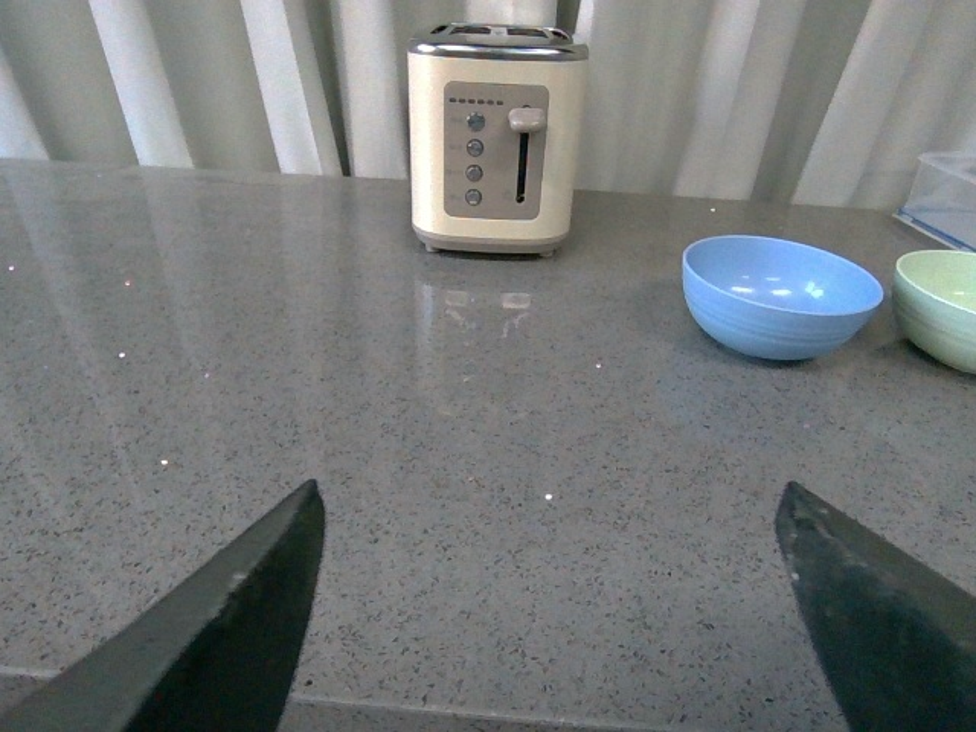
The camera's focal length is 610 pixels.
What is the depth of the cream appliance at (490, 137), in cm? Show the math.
True size ≈ 14.1 cm
Edges: (411, 134), (577, 142)
Size in pixels = √((577 − 411)² + (142 − 134)²) = 166 px
Depth = focal length × true size / size in pixels = 610 × 14.1 / 166 = 51.8 cm
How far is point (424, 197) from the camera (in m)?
0.538
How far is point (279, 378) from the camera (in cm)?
39.1
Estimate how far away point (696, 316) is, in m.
0.433
